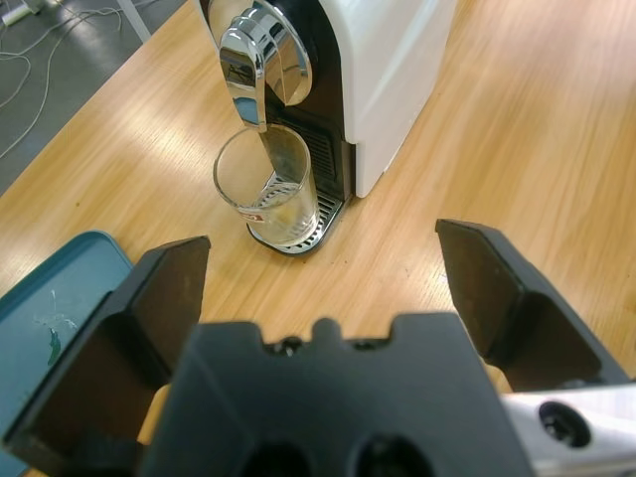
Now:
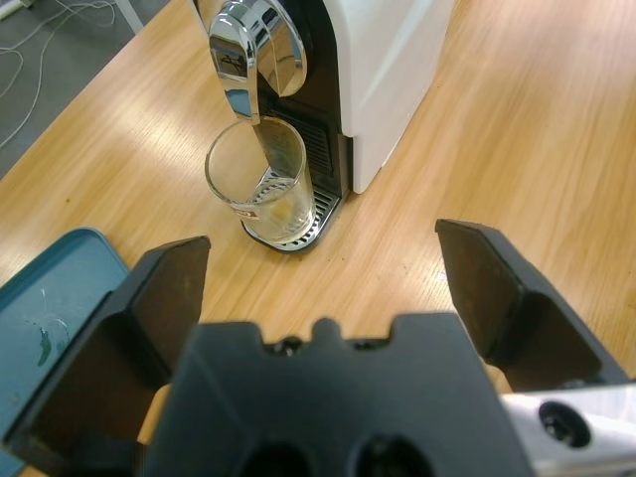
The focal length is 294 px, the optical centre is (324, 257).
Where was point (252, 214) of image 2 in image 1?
[259, 217]
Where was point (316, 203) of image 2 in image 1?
[320, 207]
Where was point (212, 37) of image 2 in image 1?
[222, 49]
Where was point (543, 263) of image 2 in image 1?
[543, 265]
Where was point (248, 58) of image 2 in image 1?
[257, 69]
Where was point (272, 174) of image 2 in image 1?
[277, 179]
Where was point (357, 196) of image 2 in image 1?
[359, 200]
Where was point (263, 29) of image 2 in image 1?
[271, 42]
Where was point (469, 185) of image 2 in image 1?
[470, 189]
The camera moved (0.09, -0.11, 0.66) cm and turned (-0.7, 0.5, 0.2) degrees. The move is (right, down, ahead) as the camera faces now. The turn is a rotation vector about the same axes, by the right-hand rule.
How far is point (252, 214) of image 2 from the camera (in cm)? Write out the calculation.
Match in image 1: (259, 217)
Lens distortion: small
Without the rotation = (259, 217) rotated by (0.7, -0.5, -0.2) degrees = (256, 213)
Shift in x = 256 - 252 = 4 px, too small to triangulate
Estimated depth ≈ 20.9 cm
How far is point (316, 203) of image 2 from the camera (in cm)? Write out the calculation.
Match in image 1: (320, 207)
Lens distortion: small
Without the rotation = (320, 207) rotated by (0.7, -0.5, -0.2) degrees = (317, 203)
Shift in x = 317 - 316 = 1 px, too small to triangulate
Estimated depth ≈ 28.3 cm
